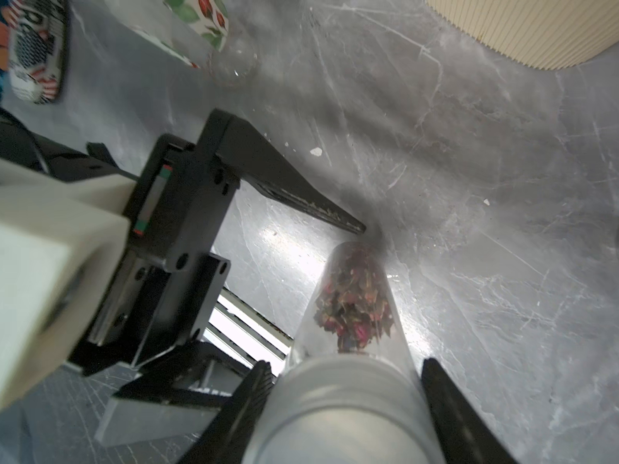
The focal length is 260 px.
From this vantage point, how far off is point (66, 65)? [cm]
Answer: Somewhere near 39.4 cm.
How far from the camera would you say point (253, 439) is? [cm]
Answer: It's roughly 8.1 cm from the lens.
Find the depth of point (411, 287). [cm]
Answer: Roughly 25.9 cm from the viewpoint.
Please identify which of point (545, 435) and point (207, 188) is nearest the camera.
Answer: Point (207, 188), it seems.
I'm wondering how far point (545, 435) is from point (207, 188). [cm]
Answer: They're about 35.3 cm apart.
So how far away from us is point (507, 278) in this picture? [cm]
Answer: Point (507, 278) sits about 22.6 cm away.
